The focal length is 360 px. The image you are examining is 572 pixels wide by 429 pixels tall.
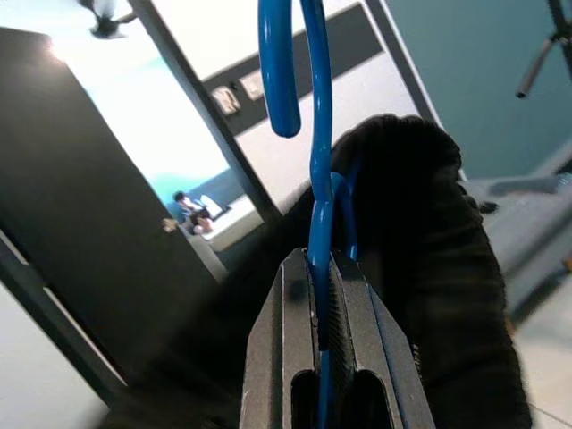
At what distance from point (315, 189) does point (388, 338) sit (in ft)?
0.16

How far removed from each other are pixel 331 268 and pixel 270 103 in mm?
45

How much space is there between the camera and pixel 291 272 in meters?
0.09

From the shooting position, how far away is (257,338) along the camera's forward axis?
73 mm

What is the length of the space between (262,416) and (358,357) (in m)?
0.02

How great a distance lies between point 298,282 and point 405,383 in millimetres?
30

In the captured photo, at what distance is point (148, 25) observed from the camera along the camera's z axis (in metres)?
1.06

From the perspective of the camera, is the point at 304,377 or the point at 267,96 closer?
the point at 304,377

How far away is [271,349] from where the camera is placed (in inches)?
2.76

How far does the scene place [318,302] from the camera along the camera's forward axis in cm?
9.1

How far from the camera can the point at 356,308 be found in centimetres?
7.8

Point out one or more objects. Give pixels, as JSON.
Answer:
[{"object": "blue plastic-coated wire hanger", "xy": [315, 180]}]

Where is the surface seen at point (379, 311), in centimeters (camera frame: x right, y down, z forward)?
(2.0, 2.2, 7.8)

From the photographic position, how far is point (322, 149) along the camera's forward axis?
0.342 ft

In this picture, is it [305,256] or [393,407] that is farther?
[305,256]

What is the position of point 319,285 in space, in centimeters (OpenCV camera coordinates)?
(0.8, 1.9, 9.2)

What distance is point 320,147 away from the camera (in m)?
0.10
